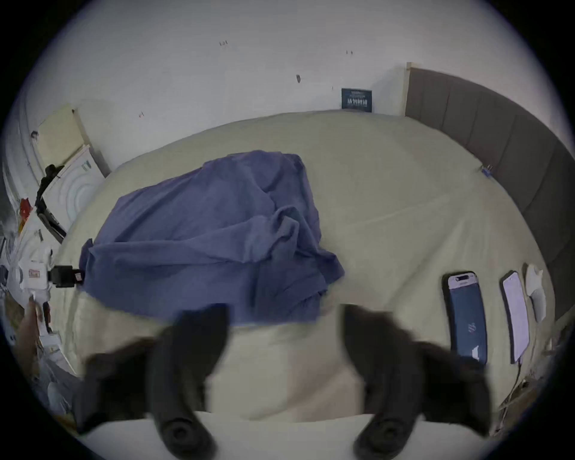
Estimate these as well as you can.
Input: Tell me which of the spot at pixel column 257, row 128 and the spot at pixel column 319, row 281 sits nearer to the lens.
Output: The spot at pixel column 319, row 281 is closer.
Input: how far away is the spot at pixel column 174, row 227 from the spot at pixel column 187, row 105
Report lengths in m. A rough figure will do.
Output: Just about 0.89 metres.
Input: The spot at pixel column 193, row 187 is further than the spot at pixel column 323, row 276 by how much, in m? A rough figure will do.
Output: I'd say 0.13 metres.
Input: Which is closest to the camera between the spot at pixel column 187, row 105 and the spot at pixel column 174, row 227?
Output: The closer one is the spot at pixel column 174, row 227.
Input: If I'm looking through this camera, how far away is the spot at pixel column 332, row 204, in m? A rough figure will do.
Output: Maybe 0.26 metres.
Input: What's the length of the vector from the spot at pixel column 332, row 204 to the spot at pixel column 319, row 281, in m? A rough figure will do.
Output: ~0.13 metres
